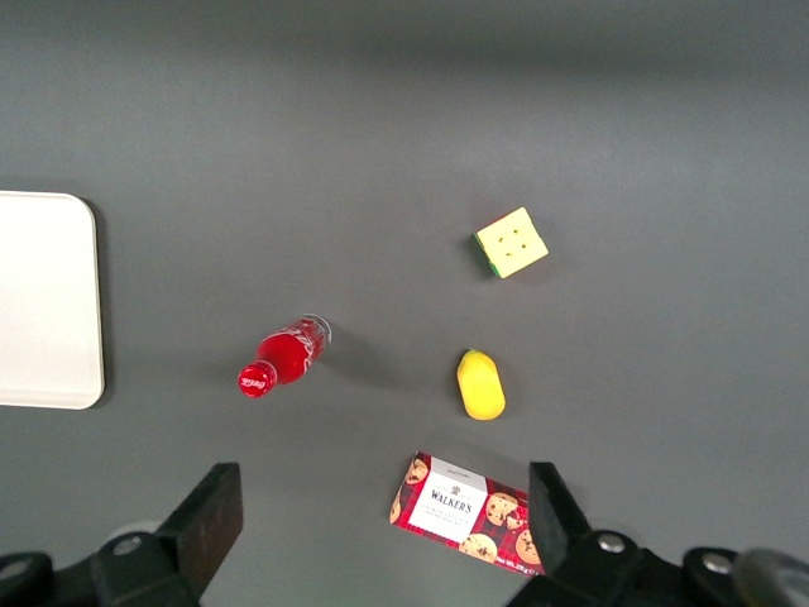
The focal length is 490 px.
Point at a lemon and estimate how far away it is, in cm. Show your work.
Location: (479, 385)
Endpoints: (471, 351), (489, 420)
Size in the image = √((489 - 471)² + (420 - 351)²) = 71 px
Physical size ≈ 8.3 cm
Depth = focal length × physical size / size in the image = 490 × 8.3 / 71 = 57.3 cm
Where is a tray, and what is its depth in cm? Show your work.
Location: (80, 381)
Endpoints: (52, 192), (52, 407)
Size in the image = 407 - 192 = 215 px
Physical size ≈ 26.9 cm
Depth = focal length × physical size / size in the image = 490 × 26.9 / 215 = 61.3 cm
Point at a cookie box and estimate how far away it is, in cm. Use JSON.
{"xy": [470, 510], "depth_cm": 58.0}
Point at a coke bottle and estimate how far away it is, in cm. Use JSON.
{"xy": [283, 359], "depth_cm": 46.6}
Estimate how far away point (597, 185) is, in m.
0.564
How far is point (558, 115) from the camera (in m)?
0.555
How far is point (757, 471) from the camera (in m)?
0.605
